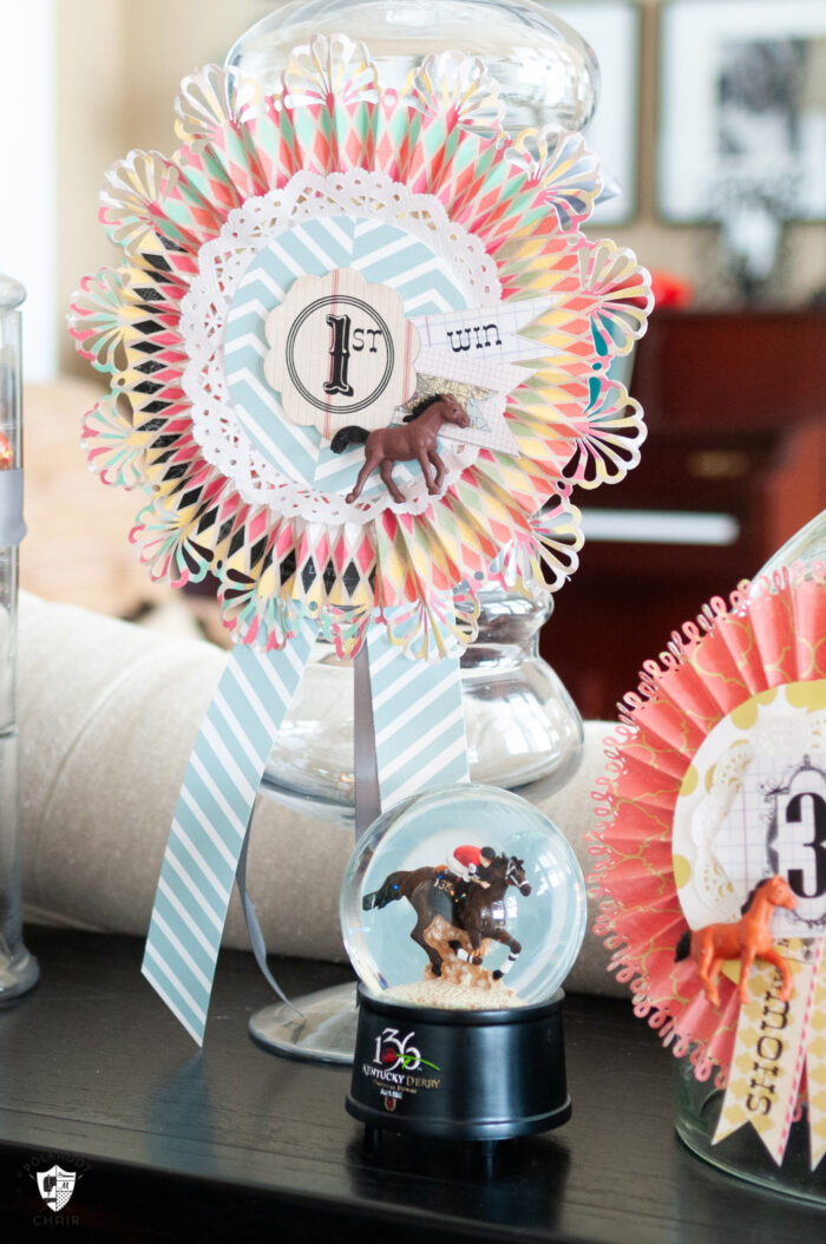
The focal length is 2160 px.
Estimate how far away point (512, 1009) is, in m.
0.683
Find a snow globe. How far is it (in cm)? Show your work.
Location: (460, 966)
Edges: (458, 1137), (465, 784)
Apparent size = √((465 − 458)² + (1137 − 784)²) = 353 px
True size ≈ 11.3 cm
Distance = focal length × true size / apparent size = 2160 × 11.3 / 353 = 69.1 cm
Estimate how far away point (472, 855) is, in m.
0.689
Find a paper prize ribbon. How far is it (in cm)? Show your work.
Location: (316, 349)
Edges: (197, 1036), (428, 59)
Apparent size = √((428 − 197)² + (1036 − 59)²) = 1004 px
True size ≈ 35.3 cm
Distance = focal length × true size / apparent size = 2160 × 35.3 / 1004 = 75.9 cm
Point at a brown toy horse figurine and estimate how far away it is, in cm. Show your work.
Location: (457, 904)
Edges: (364, 897), (529, 894)
Apparent size = √((529 − 364)² + (897 − 894)²) = 165 px
True size ≈ 5.3 cm
Distance = focal length × true size / apparent size = 2160 × 5.3 / 165 = 69.4 cm
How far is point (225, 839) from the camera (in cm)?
79.3
